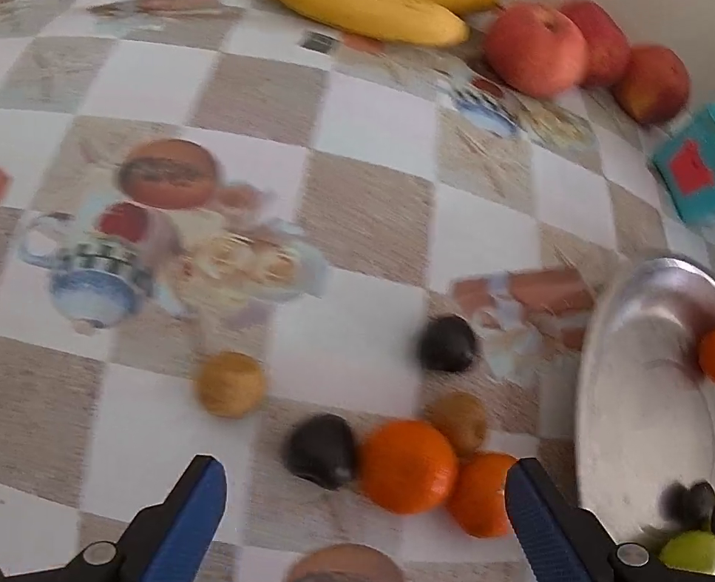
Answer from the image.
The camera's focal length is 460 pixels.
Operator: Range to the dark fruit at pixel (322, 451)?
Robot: 6.1 inches
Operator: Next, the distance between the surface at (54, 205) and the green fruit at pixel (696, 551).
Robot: 15.1 inches
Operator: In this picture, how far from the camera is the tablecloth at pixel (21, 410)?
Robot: 5.7 inches
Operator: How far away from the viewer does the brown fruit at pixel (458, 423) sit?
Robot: 6.7 inches
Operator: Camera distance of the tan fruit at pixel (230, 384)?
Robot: 6.1 inches
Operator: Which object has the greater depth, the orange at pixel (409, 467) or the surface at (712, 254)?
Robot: The surface at (712, 254)
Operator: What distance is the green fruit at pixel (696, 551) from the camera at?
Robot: 6.7 inches
